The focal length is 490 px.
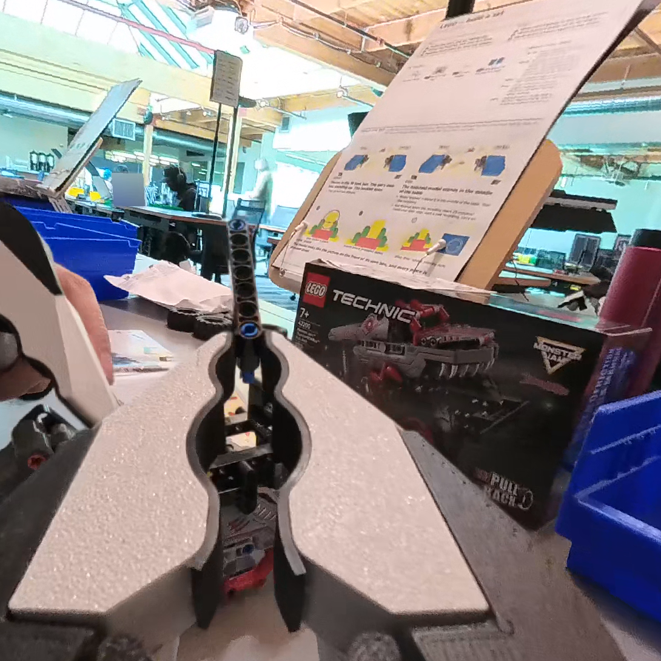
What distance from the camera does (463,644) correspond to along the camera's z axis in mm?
60

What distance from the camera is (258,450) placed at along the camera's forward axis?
21.6 cm

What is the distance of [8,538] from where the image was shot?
0.204ft

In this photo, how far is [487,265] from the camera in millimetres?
526

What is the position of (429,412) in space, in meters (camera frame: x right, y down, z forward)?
(0.073, 0.069, 0.401)

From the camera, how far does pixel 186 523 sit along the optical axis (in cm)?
7.0

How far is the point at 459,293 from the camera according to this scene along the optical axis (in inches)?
16.38

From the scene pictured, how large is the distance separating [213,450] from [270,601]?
0.166 meters

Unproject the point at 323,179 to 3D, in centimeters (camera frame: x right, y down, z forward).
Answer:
(-2.1, -21.3, 75.1)

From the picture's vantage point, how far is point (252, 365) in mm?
143

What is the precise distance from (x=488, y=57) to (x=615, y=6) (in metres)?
0.126

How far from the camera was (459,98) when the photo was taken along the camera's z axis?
0.670m

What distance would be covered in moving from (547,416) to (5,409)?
0.400 metres

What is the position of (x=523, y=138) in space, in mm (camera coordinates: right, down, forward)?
(190, -193, 578)

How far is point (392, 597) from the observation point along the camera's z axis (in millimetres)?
64
